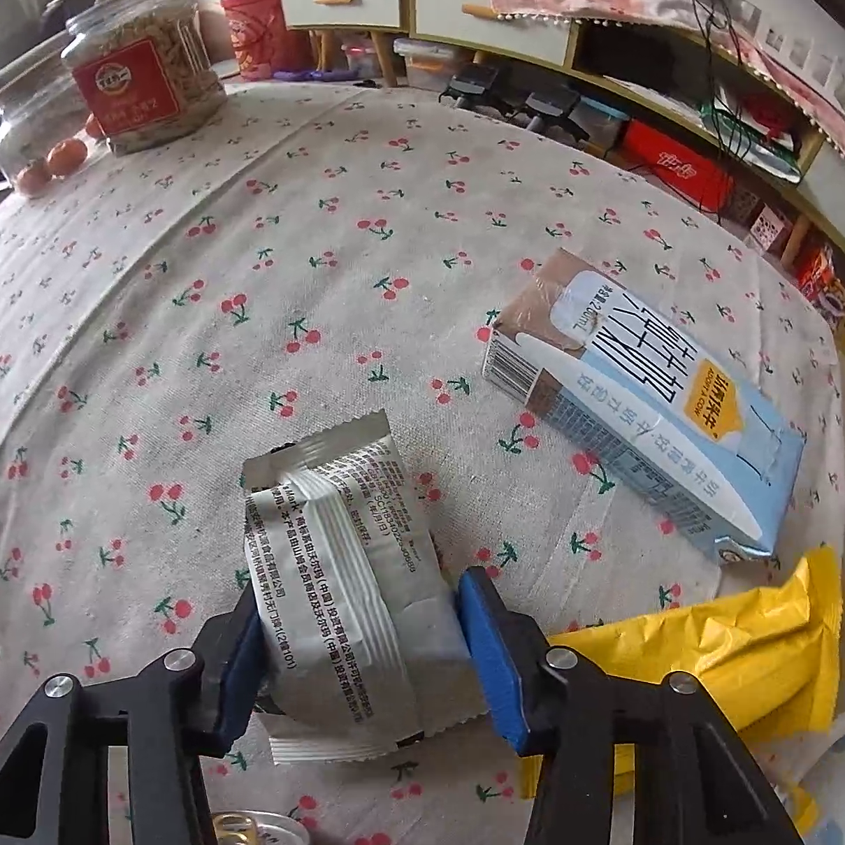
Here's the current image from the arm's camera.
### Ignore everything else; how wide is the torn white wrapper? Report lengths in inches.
1.8 in

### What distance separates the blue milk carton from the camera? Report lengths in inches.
4.3 in

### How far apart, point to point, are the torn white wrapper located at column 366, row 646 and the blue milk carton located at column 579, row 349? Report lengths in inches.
3.8 in

